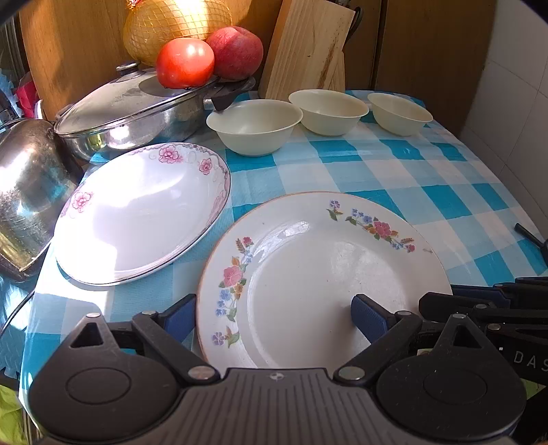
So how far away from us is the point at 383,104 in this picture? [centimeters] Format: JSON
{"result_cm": 37.9}
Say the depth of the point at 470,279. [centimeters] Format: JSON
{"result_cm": 19.1}
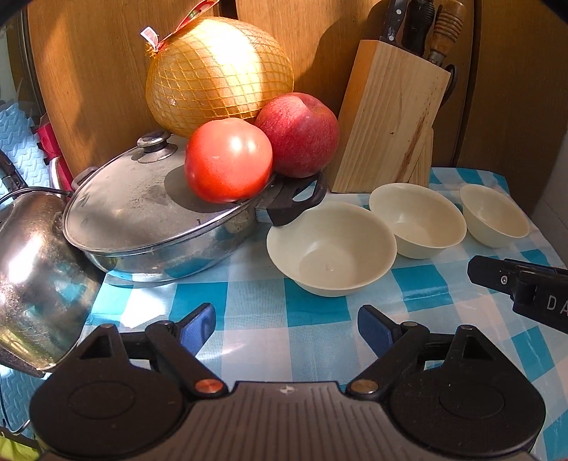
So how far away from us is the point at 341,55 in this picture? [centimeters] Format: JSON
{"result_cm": 29.1}
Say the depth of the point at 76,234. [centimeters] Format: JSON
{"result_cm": 19.6}
